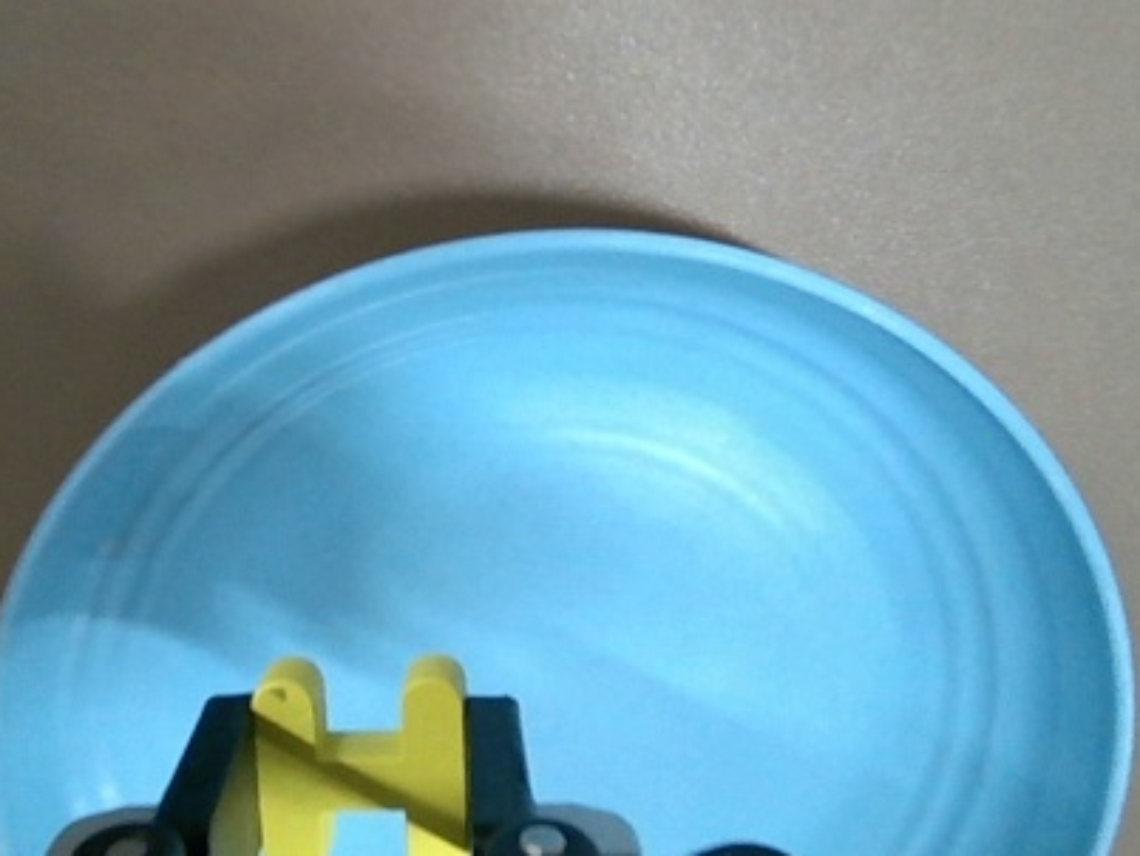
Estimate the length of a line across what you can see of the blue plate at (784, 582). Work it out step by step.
Actual span ~ 17.9 cm
Opposite edges: (41, 521), (1131, 654)
Span in pixels = sqrt((1131 - 41)**2 + (654 - 521)**2) = 1098 px
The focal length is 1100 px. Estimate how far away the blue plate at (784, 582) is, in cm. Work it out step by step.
Depth = focal length * actual span / span in pixels = 1100 * 17.9 / 1098 = 17.9 cm
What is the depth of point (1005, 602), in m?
0.194
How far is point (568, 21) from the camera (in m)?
0.176
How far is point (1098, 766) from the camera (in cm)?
18.8
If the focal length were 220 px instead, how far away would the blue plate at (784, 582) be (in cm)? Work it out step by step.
Depth = focal length * actual span / span in pixels = 220 * 17.9 / 1098 = 3.6 cm
